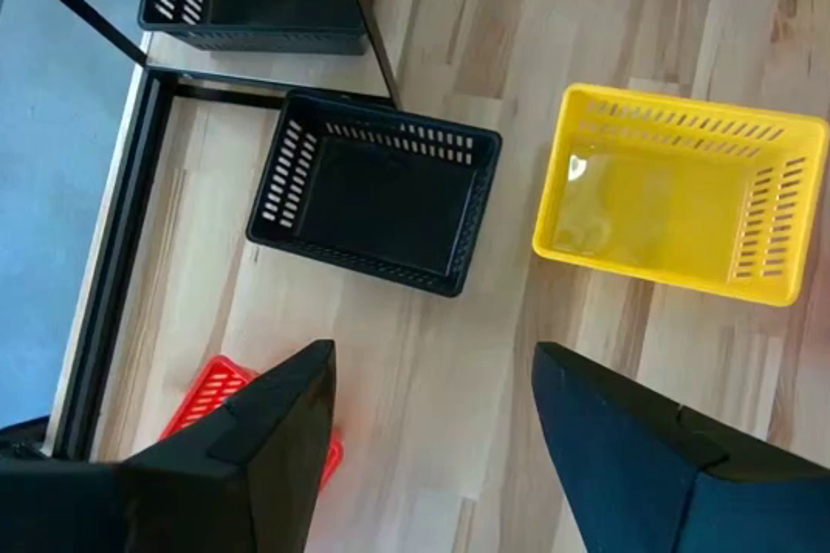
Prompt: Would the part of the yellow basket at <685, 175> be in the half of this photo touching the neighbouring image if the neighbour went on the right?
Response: yes

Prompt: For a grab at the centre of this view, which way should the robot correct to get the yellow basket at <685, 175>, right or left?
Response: right

